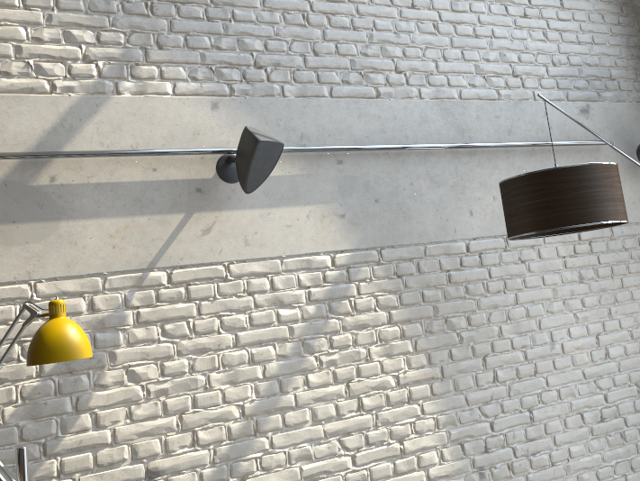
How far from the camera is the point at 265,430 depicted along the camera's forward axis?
3.69m

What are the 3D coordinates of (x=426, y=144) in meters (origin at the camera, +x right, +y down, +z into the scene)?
(0.57, -0.51, 4.20)

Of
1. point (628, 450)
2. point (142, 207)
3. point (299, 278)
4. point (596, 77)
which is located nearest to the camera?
point (142, 207)

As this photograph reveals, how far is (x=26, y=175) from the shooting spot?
338cm

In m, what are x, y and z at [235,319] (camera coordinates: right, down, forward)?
(-0.38, 0.35, 3.69)

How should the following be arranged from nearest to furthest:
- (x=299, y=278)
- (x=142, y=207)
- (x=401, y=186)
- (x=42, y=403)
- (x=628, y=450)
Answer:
1. (x=42, y=403)
2. (x=142, y=207)
3. (x=299, y=278)
4. (x=401, y=186)
5. (x=628, y=450)

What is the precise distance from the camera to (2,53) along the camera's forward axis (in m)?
3.39

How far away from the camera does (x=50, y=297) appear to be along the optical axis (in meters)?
3.38

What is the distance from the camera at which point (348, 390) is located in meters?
3.90

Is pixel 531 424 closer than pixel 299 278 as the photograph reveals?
No

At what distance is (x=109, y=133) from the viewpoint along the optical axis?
355 cm

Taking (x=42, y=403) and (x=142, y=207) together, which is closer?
(x=42, y=403)

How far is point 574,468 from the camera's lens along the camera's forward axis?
440 centimetres

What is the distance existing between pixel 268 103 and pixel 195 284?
947mm

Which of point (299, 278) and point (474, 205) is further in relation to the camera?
point (474, 205)

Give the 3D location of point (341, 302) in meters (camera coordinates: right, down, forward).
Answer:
(0.11, 0.30, 3.93)

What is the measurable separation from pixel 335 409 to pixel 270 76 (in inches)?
64.3

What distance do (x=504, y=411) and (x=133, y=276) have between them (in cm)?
205

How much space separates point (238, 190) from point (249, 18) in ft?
2.87

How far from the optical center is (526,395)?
4335 millimetres

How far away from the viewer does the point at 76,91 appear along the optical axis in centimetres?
351

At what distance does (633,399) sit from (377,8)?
270 cm

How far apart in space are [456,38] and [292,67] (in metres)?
1.08
